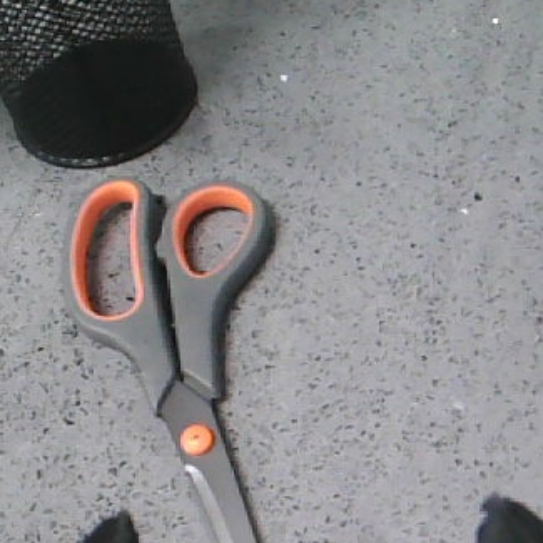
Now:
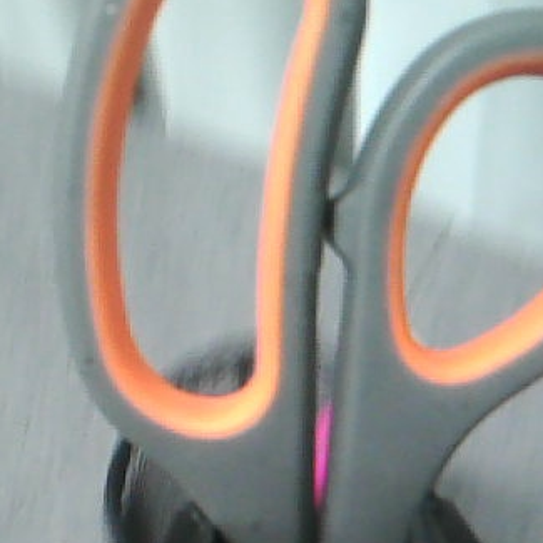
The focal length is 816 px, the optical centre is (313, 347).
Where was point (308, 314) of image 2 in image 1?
moved
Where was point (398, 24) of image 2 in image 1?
out of view
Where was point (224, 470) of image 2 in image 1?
moved
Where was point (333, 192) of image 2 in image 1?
moved
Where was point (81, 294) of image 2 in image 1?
moved
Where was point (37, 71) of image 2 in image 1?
out of view
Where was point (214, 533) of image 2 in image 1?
on the gripper
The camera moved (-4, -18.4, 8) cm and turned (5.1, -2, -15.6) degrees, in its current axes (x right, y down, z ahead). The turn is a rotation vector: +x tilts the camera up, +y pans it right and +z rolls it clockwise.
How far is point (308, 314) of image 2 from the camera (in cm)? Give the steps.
Same point in image 1: it moved, so can't triangulate
Depth: about 10.6 cm
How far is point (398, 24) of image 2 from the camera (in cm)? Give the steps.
Same point in image 1: out of view, so can't triangulate
Depth: about 38.0 cm
